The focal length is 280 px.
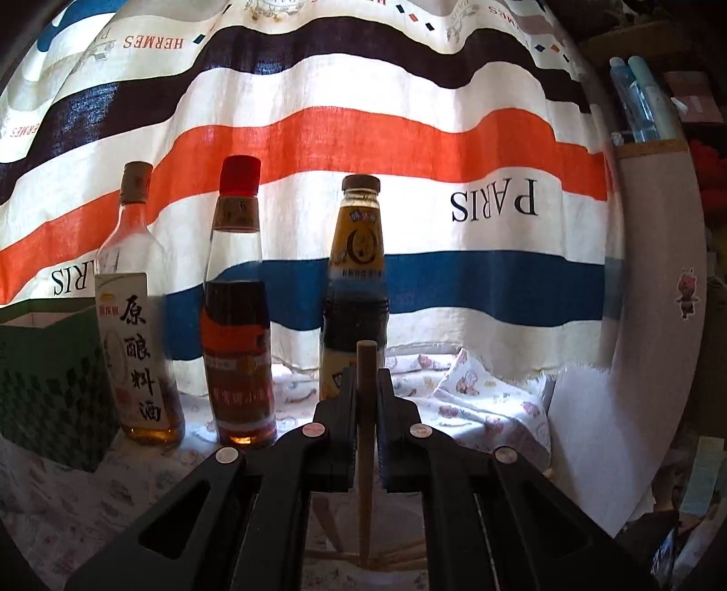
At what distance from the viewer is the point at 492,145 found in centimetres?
21.6

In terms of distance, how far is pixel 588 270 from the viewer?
233 millimetres

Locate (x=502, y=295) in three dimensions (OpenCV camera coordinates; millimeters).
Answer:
(128, -8, 230)

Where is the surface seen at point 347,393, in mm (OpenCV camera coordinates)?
(-5, 34, 102)

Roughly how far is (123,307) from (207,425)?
0.15m

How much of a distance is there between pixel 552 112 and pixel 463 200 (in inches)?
6.73

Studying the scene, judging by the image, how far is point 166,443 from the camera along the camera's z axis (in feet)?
0.62

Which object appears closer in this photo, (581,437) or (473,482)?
(473,482)

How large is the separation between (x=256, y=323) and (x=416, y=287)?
169 mm

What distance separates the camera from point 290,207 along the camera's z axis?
0.757 ft

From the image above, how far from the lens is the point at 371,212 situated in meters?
0.22

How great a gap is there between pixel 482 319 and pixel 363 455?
8.19 inches

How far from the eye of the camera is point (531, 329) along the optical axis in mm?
212

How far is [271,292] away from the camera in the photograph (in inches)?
9.83

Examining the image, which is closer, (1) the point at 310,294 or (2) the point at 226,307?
(2) the point at 226,307

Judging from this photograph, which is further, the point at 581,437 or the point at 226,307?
the point at 581,437

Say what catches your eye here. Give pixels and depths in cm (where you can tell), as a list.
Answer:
- wooden chopstick [365, 454]: 10.9 cm
- striped curtain [363, 113]: 21.9 cm
- green checked box [49, 381]

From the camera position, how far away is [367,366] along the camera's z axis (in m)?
0.11
